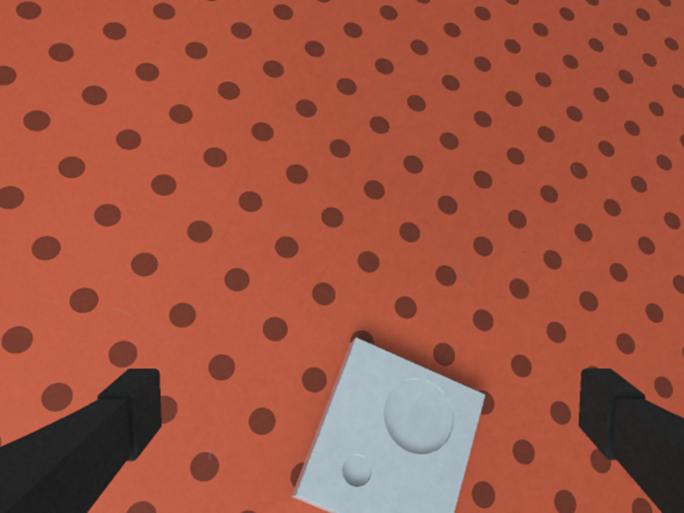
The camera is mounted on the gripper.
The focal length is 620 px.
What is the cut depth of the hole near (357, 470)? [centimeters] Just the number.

0.4

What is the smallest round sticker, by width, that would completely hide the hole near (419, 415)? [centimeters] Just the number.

4.5

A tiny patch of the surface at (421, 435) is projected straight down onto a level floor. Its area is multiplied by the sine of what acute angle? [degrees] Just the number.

90

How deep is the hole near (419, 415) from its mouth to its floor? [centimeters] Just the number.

0.4

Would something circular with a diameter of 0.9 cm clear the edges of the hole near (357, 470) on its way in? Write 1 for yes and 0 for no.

1

